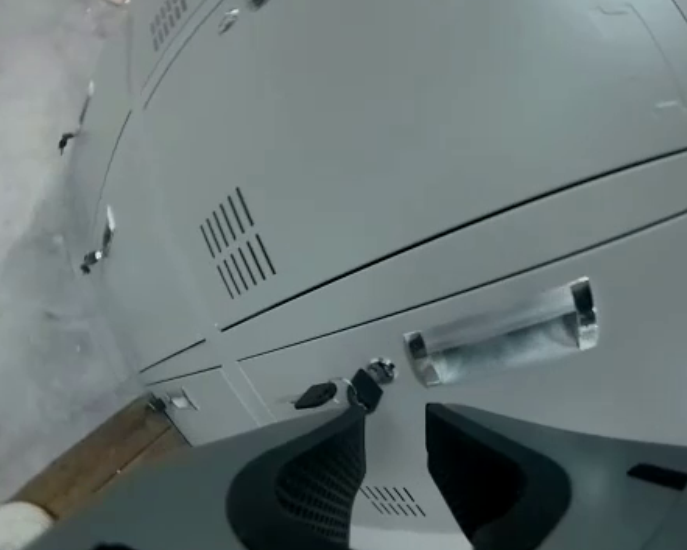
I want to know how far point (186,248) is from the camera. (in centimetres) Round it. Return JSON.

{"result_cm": 21}

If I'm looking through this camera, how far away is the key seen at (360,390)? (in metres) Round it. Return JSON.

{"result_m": 0.14}

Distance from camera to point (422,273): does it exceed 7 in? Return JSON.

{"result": false}

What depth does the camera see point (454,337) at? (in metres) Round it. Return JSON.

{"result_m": 0.11}

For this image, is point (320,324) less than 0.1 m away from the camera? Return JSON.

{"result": false}

